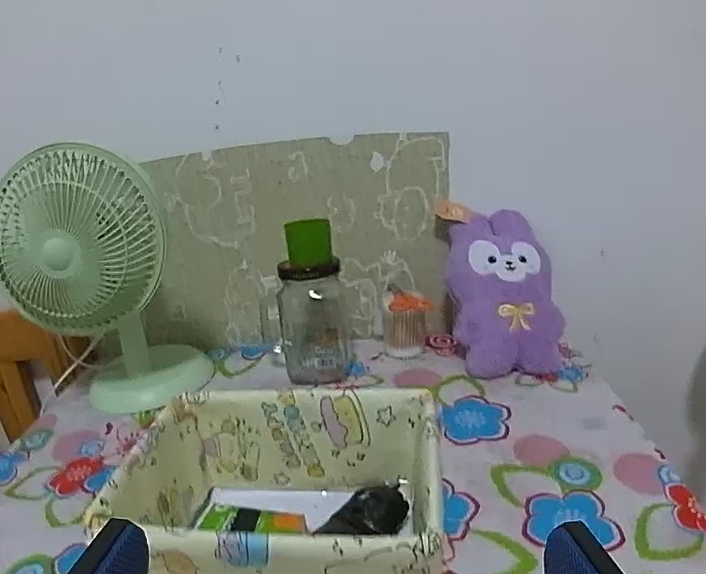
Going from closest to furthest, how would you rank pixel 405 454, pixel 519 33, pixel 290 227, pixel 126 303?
pixel 405 454, pixel 126 303, pixel 290 227, pixel 519 33

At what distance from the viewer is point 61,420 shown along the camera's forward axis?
21.09 inches

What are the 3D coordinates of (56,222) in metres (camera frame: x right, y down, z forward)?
(-0.290, -0.076, 0.441)

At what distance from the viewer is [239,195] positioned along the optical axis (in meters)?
0.67

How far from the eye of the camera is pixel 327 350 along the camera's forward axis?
57.5 cm

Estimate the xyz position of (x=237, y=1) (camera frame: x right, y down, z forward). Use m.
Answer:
(-0.147, -0.390, 0.592)

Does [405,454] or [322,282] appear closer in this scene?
[405,454]

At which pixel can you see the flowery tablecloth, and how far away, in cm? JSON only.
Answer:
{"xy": [562, 477], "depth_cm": 37.8}

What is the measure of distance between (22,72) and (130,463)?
2.157 feet

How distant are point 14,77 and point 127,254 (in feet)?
1.45

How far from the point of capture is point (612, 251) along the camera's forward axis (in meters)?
0.68

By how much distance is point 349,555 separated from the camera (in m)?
0.21

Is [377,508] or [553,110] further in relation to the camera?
[553,110]

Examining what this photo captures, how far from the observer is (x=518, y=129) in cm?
63.6

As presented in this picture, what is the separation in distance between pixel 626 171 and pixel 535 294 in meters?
0.26

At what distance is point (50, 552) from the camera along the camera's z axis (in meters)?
0.32

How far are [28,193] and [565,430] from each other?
0.59m

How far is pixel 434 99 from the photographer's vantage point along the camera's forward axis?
2.068 ft
